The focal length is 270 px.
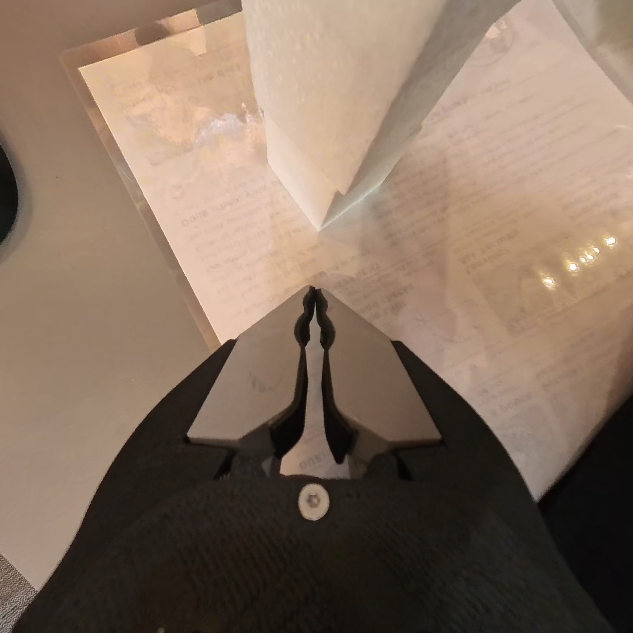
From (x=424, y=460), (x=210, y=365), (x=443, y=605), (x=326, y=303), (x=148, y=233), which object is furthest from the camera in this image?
(x=148, y=233)

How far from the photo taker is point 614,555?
0.379 ft

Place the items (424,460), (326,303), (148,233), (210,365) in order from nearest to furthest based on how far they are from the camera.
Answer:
1. (424,460)
2. (210,365)
3. (326,303)
4. (148,233)

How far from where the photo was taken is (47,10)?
0.14 m

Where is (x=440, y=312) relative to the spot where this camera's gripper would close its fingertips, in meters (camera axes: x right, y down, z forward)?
(0.072, 0.013, 0.001)

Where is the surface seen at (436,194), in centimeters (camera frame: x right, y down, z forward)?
(7.2, -7.3, 15.9)

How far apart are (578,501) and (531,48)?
0.876 feet

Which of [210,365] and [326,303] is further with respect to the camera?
[326,303]

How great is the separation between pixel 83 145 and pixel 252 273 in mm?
111

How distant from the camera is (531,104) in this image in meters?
0.17

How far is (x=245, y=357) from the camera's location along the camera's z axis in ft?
0.29

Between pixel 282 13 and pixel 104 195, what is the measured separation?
13.1cm

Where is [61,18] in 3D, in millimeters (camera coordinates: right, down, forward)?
(-135, -158, 141)

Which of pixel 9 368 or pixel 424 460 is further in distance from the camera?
pixel 9 368

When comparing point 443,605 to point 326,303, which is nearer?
point 443,605

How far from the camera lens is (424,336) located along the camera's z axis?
152 millimetres

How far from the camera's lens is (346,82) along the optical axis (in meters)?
0.06

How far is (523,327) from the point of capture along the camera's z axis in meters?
0.15

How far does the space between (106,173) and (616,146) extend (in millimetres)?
306

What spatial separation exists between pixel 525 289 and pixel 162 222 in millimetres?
210

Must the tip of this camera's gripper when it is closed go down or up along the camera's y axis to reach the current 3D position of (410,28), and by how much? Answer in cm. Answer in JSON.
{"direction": "up", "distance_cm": 3.7}

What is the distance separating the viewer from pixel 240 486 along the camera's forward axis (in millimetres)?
52

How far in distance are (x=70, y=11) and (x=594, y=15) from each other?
1.043 feet

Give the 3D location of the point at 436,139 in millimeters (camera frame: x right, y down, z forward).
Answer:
(72, -107, 161)

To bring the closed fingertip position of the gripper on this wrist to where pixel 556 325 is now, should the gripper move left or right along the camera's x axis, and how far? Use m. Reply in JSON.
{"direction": "right", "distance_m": 0.138}

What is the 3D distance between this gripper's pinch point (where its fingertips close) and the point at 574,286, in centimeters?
15.3

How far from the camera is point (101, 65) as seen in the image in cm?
14.3
